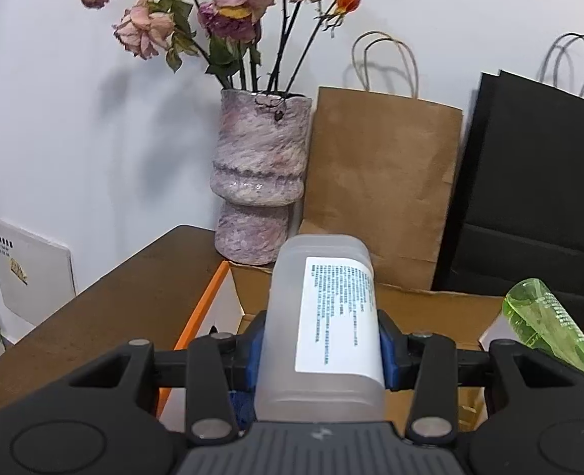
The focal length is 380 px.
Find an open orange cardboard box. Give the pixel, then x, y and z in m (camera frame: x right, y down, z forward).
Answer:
(204, 318), at (-0.075, 0.069, 0.313)

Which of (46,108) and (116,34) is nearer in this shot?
(116,34)

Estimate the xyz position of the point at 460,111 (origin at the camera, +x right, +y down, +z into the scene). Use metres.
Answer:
(0.231, -0.174, 0.465)

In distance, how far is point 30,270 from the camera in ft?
2.92

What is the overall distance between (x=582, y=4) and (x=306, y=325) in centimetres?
65.2

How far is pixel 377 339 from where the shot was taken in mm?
120

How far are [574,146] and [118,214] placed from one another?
2.683 ft

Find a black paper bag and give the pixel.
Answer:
(542, 192)

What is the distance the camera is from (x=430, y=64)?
490 mm

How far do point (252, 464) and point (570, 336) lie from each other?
182 millimetres

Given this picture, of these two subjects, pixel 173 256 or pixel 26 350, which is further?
pixel 173 256

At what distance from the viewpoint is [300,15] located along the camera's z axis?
51.2 centimetres

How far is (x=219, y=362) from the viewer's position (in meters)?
0.09

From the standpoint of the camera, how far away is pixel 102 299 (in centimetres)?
41.9

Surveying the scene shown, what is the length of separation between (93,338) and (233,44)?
385mm

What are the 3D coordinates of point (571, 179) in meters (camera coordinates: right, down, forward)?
(0.363, -0.074, 0.389)

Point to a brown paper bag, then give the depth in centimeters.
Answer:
[381,187], 50.8 centimeters

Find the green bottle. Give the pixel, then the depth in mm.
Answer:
(552, 326), 164 mm

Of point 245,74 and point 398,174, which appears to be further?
point 398,174

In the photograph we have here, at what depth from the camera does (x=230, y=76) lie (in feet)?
1.53

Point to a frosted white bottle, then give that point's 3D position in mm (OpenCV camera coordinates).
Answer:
(323, 333), at (10, 31, 117)

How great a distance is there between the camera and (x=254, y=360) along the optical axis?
0.356ft
